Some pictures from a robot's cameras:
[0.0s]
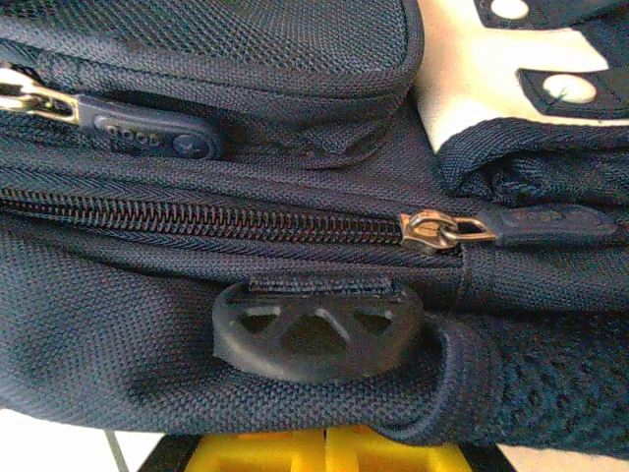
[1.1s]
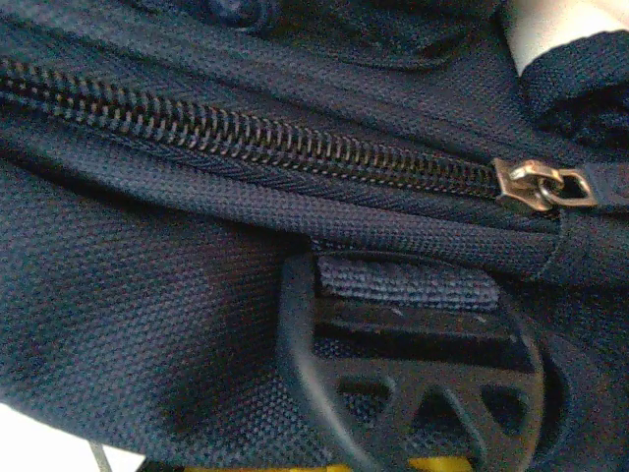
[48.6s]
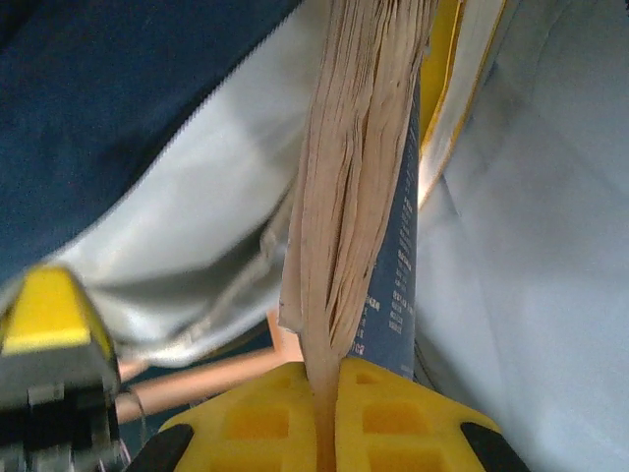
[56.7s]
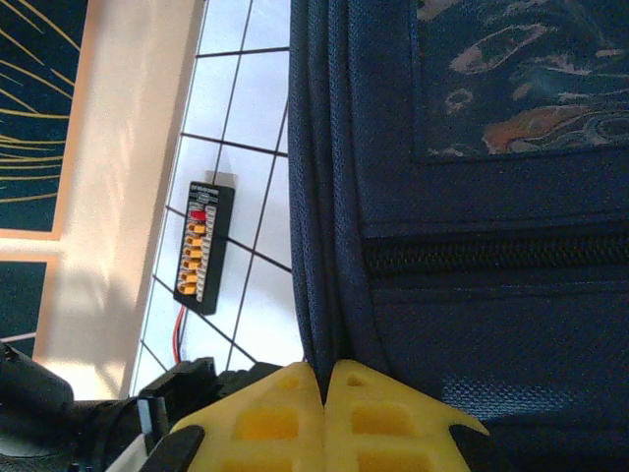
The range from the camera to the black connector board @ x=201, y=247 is 42.7 centimetres.
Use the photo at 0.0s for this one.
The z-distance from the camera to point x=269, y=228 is 7.8 centimetres.
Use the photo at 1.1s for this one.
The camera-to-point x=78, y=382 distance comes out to 6.8 centimetres.
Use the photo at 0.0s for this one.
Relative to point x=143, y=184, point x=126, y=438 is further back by 8.8 centimetres.
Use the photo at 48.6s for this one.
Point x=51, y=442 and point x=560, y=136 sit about 30.6 centimetres from each other.
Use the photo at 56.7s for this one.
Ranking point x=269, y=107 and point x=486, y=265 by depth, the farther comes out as point x=269, y=107.
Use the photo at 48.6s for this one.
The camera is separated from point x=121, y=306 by 24.1 centimetres.
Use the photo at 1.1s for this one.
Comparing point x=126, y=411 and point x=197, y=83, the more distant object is point x=197, y=83.
